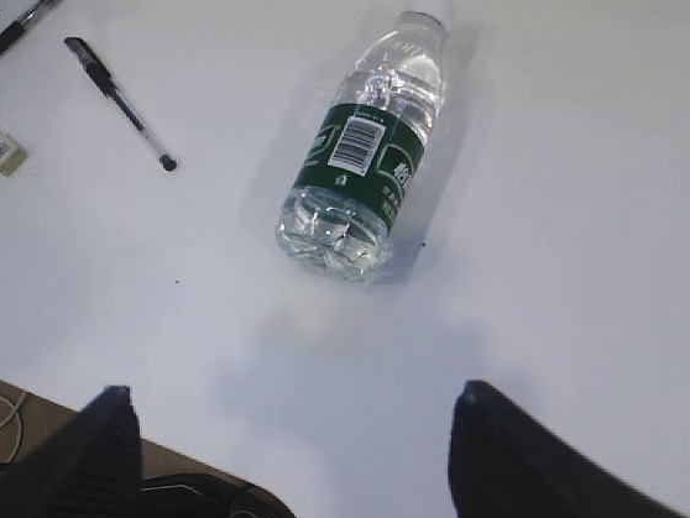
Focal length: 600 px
The distance separating the eraser at column 3, row 148 from the fingertips is 39.5 cm.
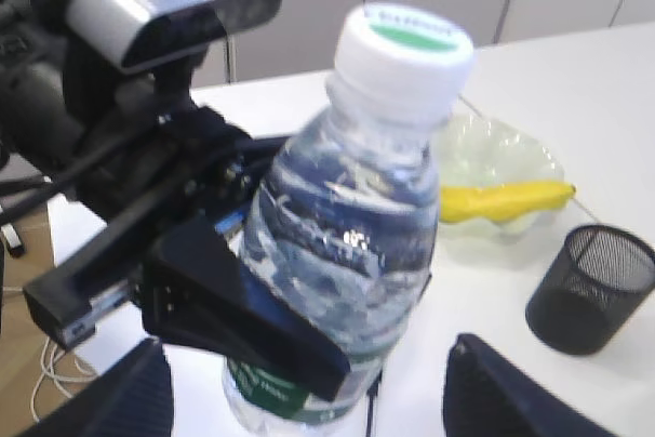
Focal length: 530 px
The distance separating the bottle at column 343, row 227 from the fingertips is 7.4 cm.
